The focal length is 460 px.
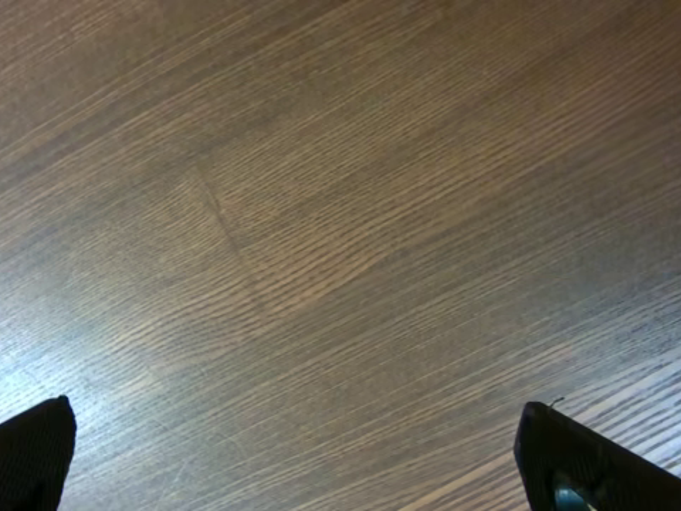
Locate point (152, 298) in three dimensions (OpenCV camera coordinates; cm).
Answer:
(-10.8, 2.5, 25.4)

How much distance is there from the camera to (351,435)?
0.251 meters

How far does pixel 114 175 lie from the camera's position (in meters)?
0.258

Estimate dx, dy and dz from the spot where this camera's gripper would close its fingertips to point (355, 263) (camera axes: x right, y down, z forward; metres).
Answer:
(0.017, -0.030, 0.162)

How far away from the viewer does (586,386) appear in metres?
0.253

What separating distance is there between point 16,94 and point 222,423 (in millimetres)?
233

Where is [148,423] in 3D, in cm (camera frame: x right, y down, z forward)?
(-10.9, 9.5, 25.0)

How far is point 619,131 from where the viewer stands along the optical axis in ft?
0.855

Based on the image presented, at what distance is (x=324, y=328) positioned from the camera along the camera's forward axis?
0.833 feet

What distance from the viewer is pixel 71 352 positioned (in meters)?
0.252

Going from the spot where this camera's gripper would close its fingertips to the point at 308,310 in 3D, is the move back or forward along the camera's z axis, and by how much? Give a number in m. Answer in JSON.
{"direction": "forward", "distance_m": 0.160}

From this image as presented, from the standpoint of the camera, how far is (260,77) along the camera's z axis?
26.1 centimetres

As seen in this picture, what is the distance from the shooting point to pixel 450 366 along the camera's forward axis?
0.831 feet

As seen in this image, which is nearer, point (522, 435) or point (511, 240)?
point (522, 435)

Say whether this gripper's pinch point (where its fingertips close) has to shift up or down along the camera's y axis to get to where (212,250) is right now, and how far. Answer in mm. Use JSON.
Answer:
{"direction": "up", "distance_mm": 37}

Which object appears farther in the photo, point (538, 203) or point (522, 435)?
point (538, 203)

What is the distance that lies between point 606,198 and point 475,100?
87 mm

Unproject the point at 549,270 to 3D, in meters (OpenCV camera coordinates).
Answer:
(0.110, 0.008, 0.256)

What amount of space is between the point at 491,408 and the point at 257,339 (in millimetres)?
130

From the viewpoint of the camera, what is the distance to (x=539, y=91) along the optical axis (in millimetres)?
262

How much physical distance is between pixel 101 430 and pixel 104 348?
47 mm

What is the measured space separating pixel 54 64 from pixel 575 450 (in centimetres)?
31.6

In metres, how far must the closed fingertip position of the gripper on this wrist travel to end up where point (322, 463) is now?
0.174

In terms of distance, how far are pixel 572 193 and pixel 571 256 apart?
0.034 meters
